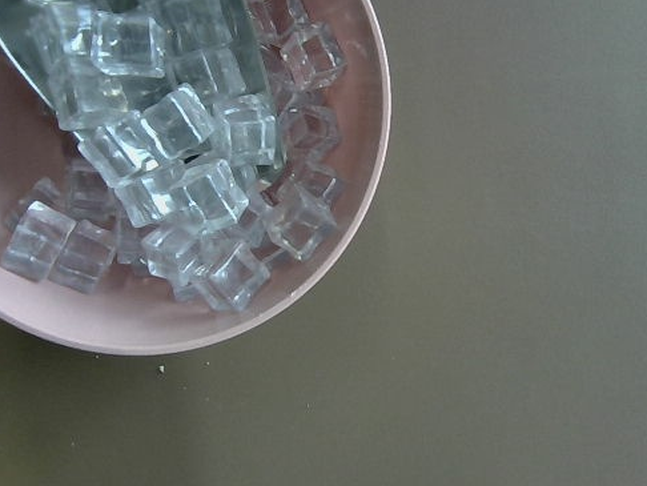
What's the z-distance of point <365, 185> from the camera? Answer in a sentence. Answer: Point <365, 185> sits 24.8 centimetres from the camera.
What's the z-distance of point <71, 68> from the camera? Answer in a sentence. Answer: Point <71, 68> sits 24.0 centimetres from the camera.
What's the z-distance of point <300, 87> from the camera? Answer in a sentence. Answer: Point <300, 87> sits 28.5 centimetres from the camera.
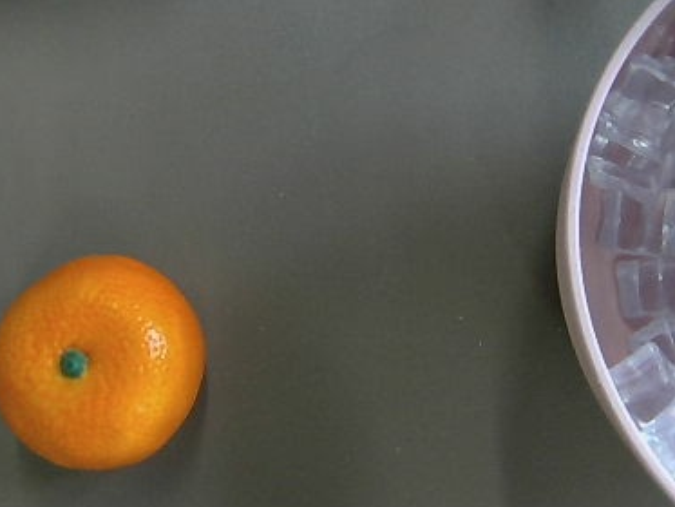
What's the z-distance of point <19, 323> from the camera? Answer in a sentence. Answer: Point <19, 323> sits 26.7 centimetres from the camera.
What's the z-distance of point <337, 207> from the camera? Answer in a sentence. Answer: Point <337, 207> sits 32.6 centimetres from the camera.
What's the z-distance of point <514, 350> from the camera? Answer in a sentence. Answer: Point <514, 350> sits 32.2 centimetres from the camera.
